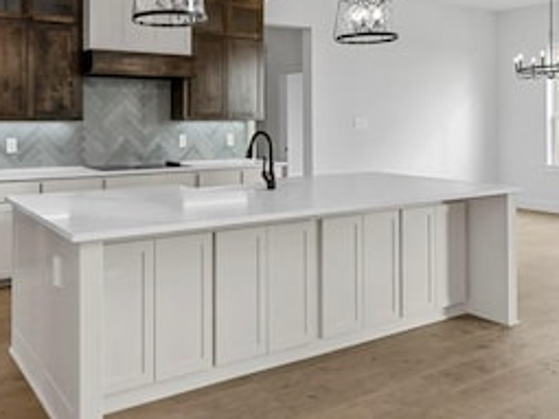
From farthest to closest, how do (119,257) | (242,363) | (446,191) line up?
(446,191), (242,363), (119,257)

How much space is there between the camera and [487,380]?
3.15 metres

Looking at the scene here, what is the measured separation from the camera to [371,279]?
3.51m

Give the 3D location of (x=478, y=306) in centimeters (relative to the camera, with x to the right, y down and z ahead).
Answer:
(116, 55, 405)

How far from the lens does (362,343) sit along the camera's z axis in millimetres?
3517

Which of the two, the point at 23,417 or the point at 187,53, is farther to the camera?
the point at 187,53

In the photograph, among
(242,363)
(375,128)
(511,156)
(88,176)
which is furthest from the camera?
(511,156)

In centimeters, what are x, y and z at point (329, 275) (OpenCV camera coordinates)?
(23, 32, 329)

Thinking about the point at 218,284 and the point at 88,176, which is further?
the point at 88,176

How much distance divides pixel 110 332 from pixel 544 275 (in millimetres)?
3806

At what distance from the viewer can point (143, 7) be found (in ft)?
9.00

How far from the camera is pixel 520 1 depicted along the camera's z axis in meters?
7.99

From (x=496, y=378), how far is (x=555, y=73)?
4604 mm

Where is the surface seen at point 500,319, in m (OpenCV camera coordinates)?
(1.25, 0.60, 3.94)

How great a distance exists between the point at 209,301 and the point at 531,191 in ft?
22.4

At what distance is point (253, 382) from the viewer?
297cm

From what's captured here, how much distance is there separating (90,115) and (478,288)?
329 cm

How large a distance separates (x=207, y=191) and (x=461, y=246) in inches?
67.2

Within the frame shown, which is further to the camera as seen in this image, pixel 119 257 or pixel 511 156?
pixel 511 156

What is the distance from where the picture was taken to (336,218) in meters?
3.24

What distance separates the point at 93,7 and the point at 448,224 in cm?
308

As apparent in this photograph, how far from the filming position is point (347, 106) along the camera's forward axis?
7.18m

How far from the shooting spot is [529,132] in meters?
8.64
